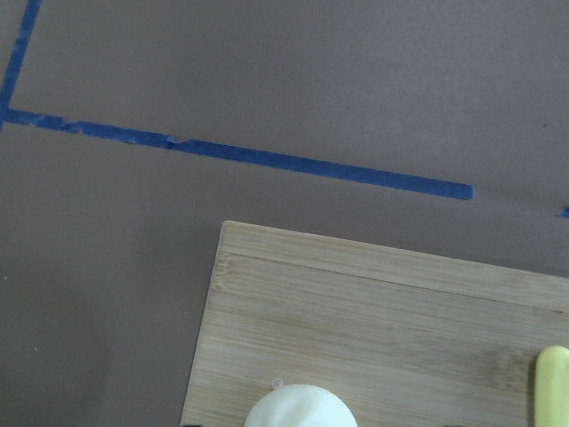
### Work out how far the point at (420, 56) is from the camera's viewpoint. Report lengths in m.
0.274 meters

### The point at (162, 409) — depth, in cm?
24.7 centimeters

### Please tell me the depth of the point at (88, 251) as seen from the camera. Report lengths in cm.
26.8 centimeters

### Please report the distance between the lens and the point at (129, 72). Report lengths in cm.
28.7 centimeters

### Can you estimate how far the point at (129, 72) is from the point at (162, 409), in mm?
223 millimeters

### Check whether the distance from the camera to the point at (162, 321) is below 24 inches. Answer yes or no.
Yes

